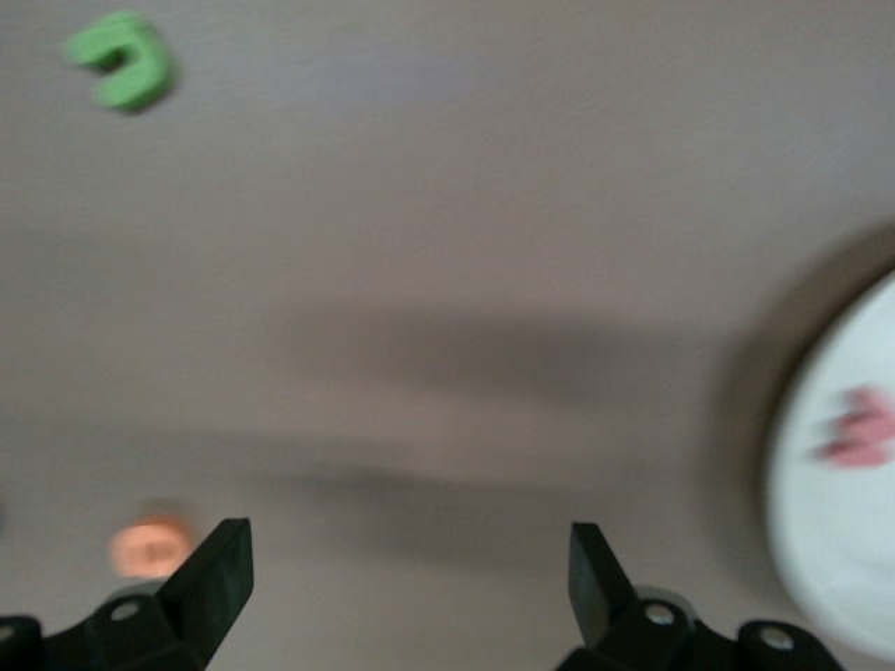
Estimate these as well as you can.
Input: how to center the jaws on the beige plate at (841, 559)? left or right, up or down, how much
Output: right by 0.189 m, down by 0.050 m
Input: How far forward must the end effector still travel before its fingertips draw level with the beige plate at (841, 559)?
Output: 0.073 m
